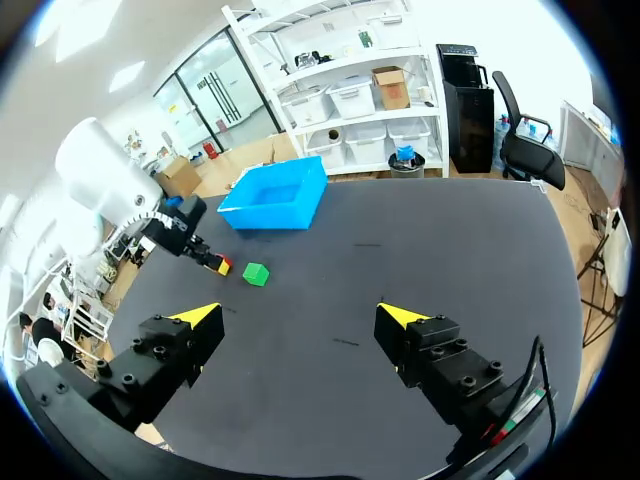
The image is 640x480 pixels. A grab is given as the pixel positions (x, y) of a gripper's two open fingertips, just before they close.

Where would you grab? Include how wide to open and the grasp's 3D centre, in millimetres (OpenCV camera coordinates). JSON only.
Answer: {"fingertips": [[249, 290], [266, 264]], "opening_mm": 59, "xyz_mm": [-91, 79, 371]}

